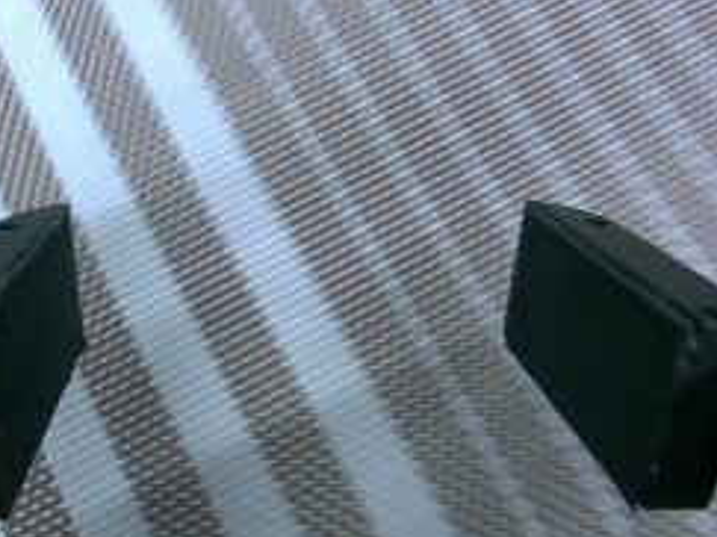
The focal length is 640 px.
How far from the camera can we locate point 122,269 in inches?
5.59

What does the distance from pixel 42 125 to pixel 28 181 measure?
0.048ft

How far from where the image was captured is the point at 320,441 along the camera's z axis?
140 mm

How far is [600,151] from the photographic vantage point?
0.164 metres

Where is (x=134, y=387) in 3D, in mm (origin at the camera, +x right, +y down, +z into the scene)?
(-50, 27, 137)

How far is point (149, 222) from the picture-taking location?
0.476 ft

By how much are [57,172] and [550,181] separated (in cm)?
11.8

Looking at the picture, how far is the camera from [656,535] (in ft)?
0.470

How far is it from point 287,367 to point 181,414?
0.084 ft

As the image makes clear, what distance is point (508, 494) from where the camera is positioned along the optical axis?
14.3 centimetres

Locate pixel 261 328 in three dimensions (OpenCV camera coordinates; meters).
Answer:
(-0.022, 0.014, 0.143)

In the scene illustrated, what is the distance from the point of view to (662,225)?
0.530 feet

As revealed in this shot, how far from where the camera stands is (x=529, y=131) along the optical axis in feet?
0.535

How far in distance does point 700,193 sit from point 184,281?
123mm

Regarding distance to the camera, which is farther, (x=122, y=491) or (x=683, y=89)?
(x=683, y=89)

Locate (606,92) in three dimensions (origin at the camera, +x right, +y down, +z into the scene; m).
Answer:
(0.060, -0.043, 0.168)

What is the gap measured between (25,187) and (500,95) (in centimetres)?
11.8

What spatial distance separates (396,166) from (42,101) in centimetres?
8.8

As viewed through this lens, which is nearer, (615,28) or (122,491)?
(122,491)

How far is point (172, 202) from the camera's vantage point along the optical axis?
0.147m
